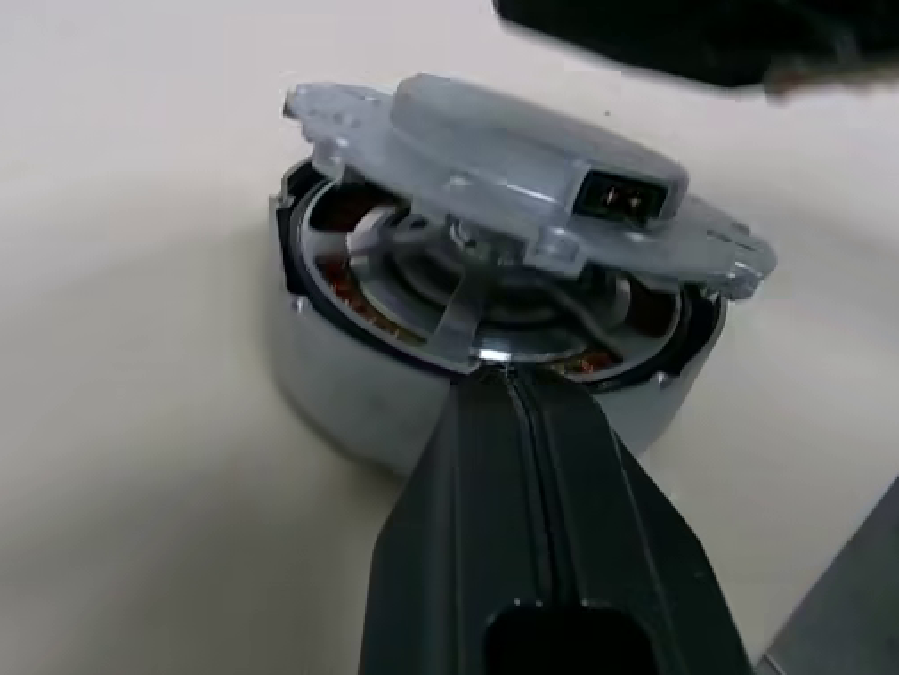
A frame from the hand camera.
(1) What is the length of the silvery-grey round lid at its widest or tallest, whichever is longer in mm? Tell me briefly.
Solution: I'd put the silvery-grey round lid at 97 millimetres.
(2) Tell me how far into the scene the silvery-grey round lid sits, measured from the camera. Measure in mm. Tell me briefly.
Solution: 115 millimetres.
